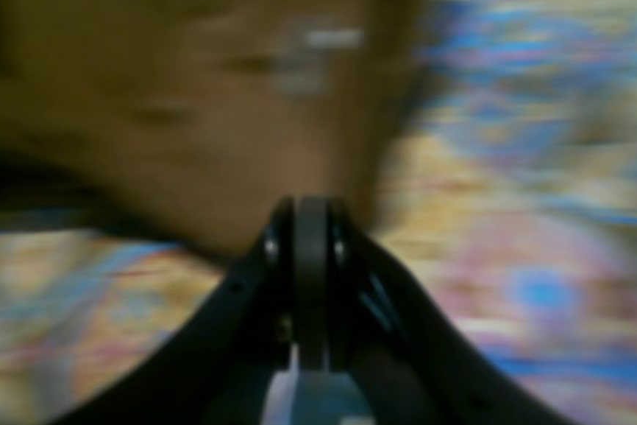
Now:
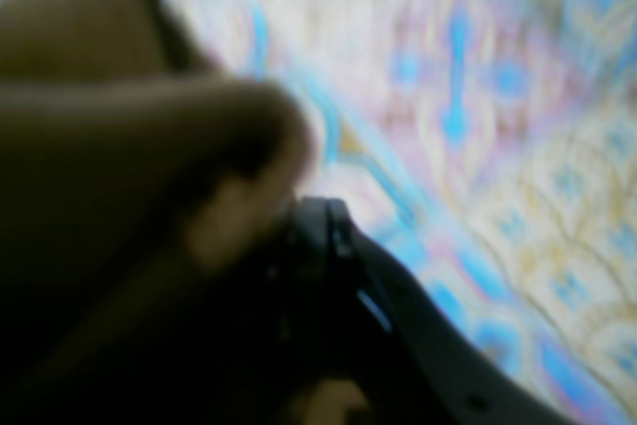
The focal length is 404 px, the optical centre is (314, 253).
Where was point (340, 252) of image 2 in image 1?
on the gripper
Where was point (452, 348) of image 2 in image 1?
on the gripper
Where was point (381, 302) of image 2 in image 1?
on the gripper
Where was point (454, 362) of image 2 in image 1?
on the gripper
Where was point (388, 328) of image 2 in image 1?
on the gripper
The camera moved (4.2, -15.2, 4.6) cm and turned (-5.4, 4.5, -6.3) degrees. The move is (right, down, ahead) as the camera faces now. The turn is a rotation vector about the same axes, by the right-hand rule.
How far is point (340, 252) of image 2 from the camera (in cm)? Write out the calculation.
In image 1: it moves with the camera, so can't triangulate
Estimated depth ≈ 9.2 cm
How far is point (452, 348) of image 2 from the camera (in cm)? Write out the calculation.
In image 1: it moves with the camera, so can't triangulate
Estimated depth ≈ 6.6 cm
